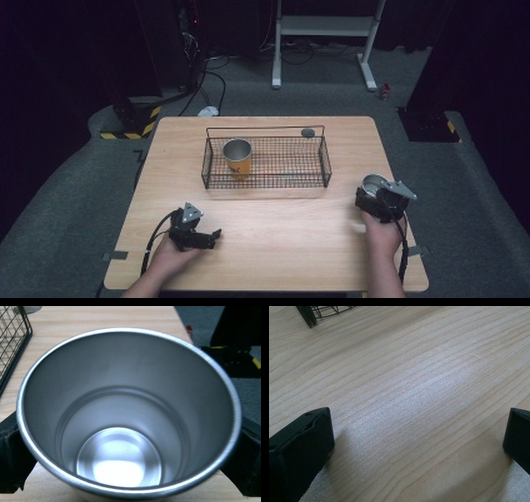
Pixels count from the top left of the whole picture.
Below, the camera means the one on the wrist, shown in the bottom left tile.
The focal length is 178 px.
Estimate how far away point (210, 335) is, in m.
1.39
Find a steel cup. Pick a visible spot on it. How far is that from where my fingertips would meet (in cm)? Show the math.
Where the fingertips would meet: at (120, 414), depth ≈ 11.2 cm
Steel cup: at (126, 416), depth ≈ 11.6 cm
Forward = object depth - fingertip depth = 11.6 - 11.2 = 0.4 cm
Right of the fingertips ≈ 0.4 cm
Down from the fingertips ≈ 0.2 cm
Distance = √(forward² + right² + down²) = √(0.4² + 0.4² + 0.2²) = 0.6 cm
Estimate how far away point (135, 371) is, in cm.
9.9
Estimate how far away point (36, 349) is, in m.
0.23
